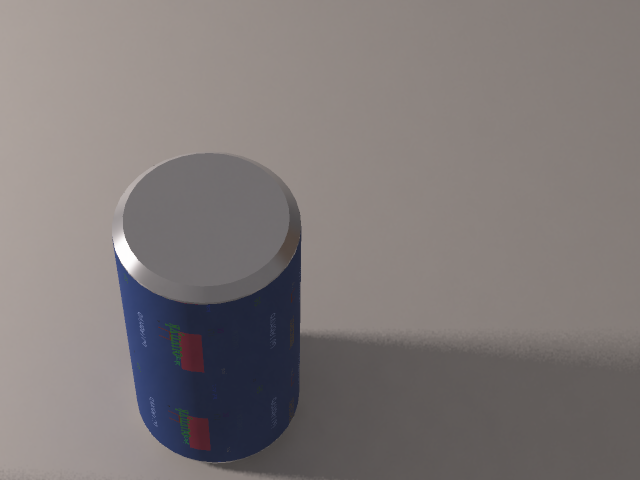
need width of the can @ (211, 303)
(Unit: centimeters) Number only.
=> 6.4
Where along the depth axis is the can @ (211, 303), counting from the camera? (Unit: centimeters) Number only.
=> 52.7
